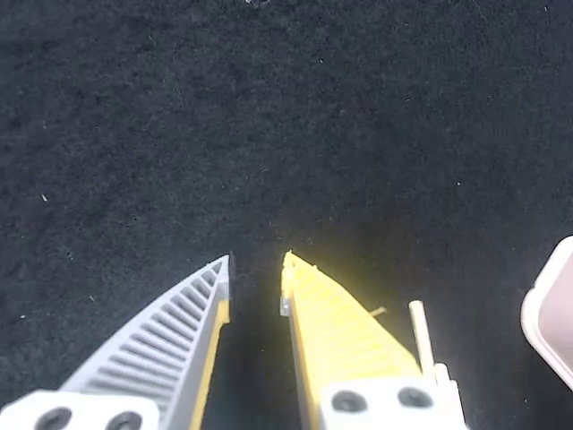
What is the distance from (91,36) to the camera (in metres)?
0.164

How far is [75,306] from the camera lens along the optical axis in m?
0.150

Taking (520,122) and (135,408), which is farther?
(520,122)

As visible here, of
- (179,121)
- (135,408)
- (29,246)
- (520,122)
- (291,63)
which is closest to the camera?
(135,408)

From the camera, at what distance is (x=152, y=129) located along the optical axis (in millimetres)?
167

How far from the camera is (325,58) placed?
198 mm

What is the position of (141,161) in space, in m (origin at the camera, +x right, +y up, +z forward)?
(-0.054, 0.019, 0.164)

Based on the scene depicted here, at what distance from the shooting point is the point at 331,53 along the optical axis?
0.199 m

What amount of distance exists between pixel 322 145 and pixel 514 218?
11.8 cm

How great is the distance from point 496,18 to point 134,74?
0.682 feet

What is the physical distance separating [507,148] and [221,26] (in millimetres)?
167

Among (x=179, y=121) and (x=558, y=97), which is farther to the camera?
(x=558, y=97)

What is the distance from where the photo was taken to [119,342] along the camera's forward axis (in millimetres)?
93

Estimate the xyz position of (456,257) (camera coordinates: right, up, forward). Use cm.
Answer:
(9.2, -2.4, 20.8)

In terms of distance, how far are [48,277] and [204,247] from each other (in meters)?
0.057

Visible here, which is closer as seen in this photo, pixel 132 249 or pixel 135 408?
pixel 135 408

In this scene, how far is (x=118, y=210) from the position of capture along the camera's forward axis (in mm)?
159

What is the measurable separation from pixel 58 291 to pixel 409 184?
0.162 metres

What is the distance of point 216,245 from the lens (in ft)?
0.555

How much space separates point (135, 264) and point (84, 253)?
19 mm

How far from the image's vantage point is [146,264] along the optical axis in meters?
0.160

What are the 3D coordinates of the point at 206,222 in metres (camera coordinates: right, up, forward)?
(-0.029, -0.005, 0.169)

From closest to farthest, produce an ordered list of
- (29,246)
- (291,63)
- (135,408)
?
(135,408), (29,246), (291,63)
